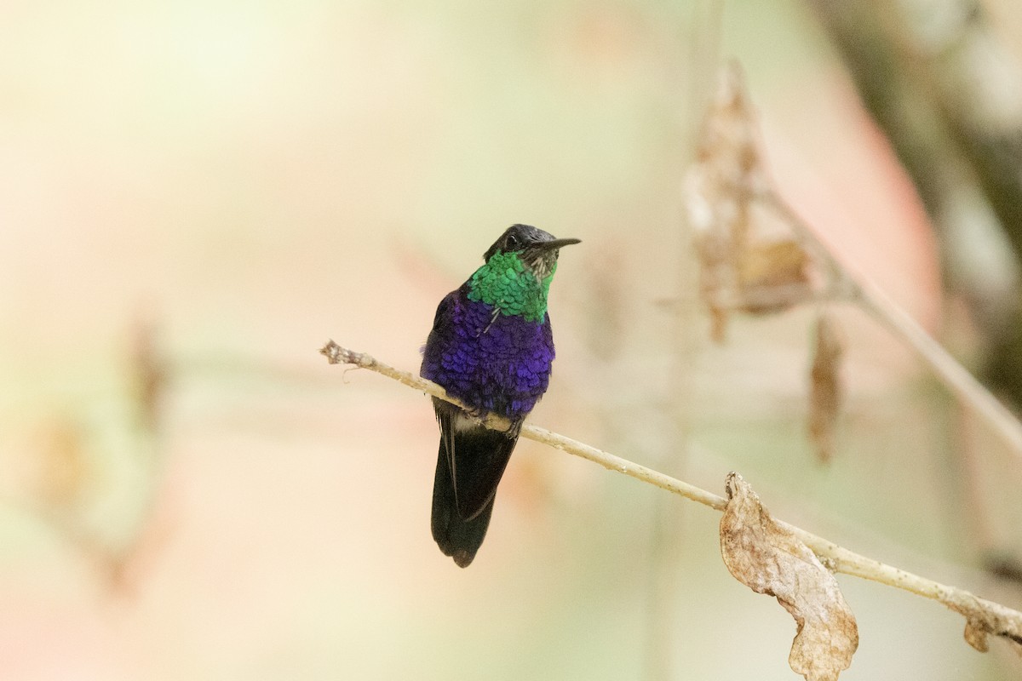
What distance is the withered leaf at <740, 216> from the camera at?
Roughly 39.4 cm.
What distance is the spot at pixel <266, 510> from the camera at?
Roughly 51.0 cm.
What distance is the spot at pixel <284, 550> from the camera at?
Roughly 50.7 cm.
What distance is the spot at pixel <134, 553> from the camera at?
Roughly 49.3 cm.
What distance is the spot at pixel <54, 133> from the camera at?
Roughly 49.6 cm.
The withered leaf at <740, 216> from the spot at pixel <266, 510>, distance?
Roughly 22.2 cm.
